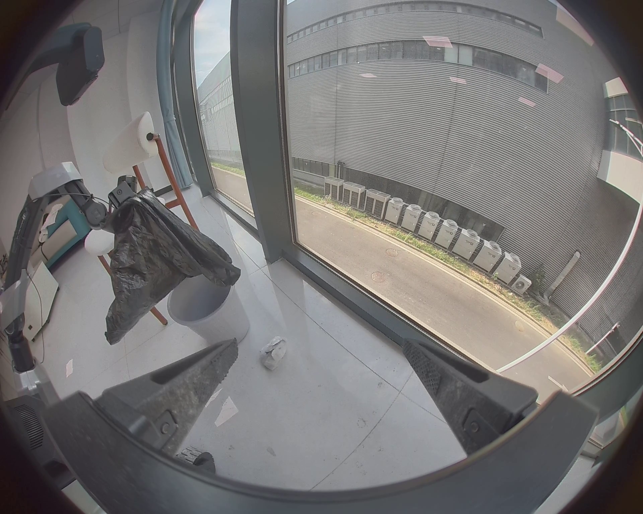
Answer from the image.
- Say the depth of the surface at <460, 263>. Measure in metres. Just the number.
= 0.408
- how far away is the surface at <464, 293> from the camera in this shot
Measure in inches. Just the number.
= 16.8
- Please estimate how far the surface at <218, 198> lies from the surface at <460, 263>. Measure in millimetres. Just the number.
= 1832
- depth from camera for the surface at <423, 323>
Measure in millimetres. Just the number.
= 555
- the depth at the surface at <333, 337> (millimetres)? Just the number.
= 596
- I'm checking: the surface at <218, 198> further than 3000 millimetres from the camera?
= no
